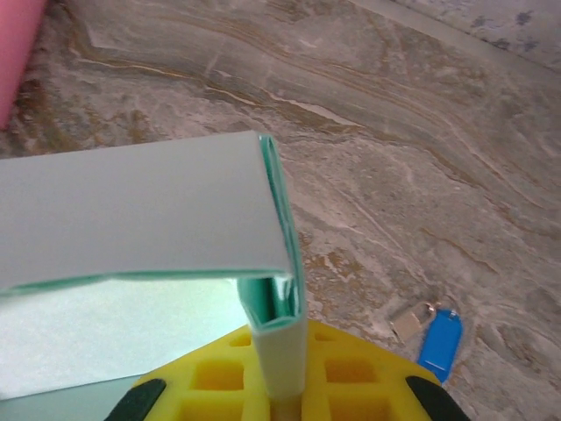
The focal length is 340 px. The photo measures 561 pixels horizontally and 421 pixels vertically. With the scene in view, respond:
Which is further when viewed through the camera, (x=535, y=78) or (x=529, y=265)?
(x=535, y=78)

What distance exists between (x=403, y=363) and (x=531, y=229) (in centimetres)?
25.3

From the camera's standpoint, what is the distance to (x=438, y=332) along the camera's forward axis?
8.81 inches

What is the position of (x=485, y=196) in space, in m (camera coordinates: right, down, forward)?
(0.155, -0.011, 0.258)

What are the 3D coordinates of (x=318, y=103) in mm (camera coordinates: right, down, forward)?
(27, -80, 253)

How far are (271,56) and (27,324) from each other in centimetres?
22.2

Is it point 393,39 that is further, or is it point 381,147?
point 393,39

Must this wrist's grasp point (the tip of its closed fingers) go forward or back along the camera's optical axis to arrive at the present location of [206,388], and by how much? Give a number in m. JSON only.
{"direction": "back", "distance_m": 0.024}

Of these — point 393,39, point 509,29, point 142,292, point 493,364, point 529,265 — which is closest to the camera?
point 142,292

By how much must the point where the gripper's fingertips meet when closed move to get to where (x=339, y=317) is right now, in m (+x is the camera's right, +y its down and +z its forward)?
(0.036, 0.032, 0.125)

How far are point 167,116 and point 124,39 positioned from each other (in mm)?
66

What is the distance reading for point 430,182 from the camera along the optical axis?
253 mm

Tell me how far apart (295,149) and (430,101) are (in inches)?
4.76

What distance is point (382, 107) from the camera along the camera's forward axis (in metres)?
0.261

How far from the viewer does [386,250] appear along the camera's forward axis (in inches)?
9.23

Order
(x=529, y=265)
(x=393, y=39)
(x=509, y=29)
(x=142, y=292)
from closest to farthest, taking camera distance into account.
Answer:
(x=142, y=292)
(x=529, y=265)
(x=393, y=39)
(x=509, y=29)

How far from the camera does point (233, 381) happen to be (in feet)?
0.237

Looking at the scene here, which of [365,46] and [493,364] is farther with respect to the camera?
[365,46]

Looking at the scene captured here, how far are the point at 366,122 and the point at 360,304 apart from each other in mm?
132

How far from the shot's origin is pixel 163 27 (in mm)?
246

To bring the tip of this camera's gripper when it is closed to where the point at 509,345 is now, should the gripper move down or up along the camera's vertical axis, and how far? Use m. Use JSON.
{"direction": "down", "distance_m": 0.057}

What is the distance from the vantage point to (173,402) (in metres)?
0.057

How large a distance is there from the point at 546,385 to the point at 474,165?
16.0 cm

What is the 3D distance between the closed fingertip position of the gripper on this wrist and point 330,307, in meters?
0.132

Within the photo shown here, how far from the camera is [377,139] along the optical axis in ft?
0.832

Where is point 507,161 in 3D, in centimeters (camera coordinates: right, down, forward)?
(18.0, -3.9, 26.9)

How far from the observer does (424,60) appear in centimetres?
27.9
